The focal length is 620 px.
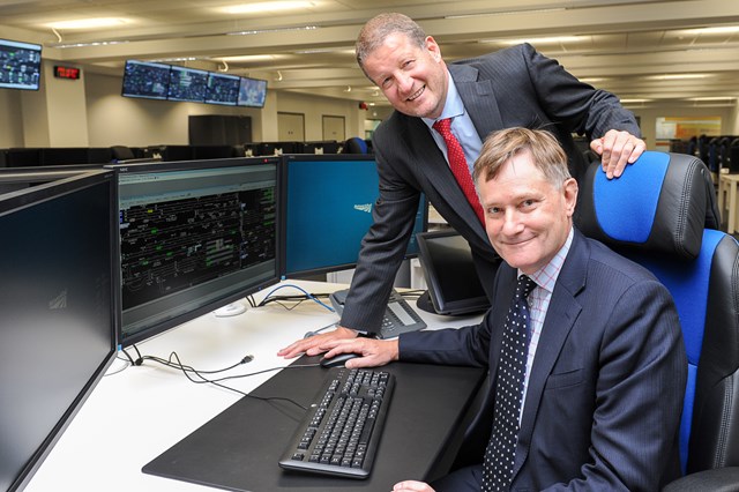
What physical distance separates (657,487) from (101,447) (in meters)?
0.94

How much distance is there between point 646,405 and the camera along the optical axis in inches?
37.2

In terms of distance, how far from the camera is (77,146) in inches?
381

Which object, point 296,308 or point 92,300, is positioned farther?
point 296,308

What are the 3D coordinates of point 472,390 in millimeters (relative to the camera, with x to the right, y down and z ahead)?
(223, 313, 1343)

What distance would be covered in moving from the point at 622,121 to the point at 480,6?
18.7 feet

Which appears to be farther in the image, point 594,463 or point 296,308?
point 296,308

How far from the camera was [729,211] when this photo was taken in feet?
24.5

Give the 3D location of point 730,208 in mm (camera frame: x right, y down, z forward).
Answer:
(4236, -441, 7309)

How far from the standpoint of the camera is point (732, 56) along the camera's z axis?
10148 millimetres

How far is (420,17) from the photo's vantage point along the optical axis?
6.82m

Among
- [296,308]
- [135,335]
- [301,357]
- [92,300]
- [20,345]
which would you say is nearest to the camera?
[20,345]

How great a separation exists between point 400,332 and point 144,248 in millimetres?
744

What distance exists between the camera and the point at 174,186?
137 centimetres

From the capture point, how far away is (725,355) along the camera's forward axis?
1.07 m

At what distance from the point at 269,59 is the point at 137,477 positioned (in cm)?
1068

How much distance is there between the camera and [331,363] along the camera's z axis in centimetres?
146

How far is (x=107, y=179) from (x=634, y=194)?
94cm

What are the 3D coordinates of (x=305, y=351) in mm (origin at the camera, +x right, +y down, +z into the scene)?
(-159, 262, 1542)

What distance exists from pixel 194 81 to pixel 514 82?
9007mm

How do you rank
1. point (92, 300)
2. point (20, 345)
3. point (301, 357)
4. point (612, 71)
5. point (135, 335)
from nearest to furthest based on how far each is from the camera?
point (20, 345) → point (92, 300) → point (135, 335) → point (301, 357) → point (612, 71)

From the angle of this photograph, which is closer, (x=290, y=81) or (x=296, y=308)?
(x=296, y=308)

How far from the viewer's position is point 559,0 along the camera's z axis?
6.28m
